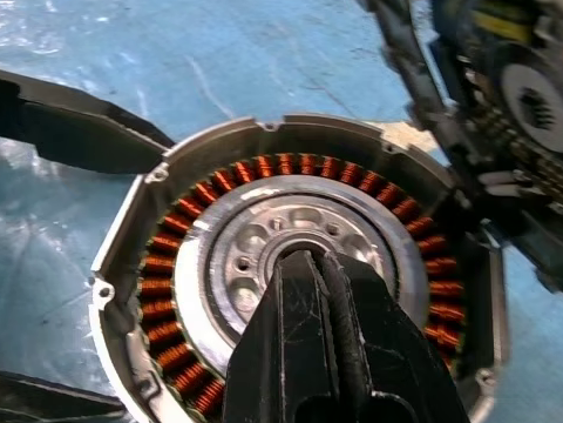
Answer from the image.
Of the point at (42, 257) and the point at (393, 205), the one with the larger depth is the point at (42, 257).
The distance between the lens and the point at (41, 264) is 142 millimetres.
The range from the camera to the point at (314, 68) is 201 millimetres.
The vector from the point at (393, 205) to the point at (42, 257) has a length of 109 millimetres.
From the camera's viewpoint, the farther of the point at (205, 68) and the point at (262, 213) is the point at (205, 68).
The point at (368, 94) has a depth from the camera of 192 millimetres.
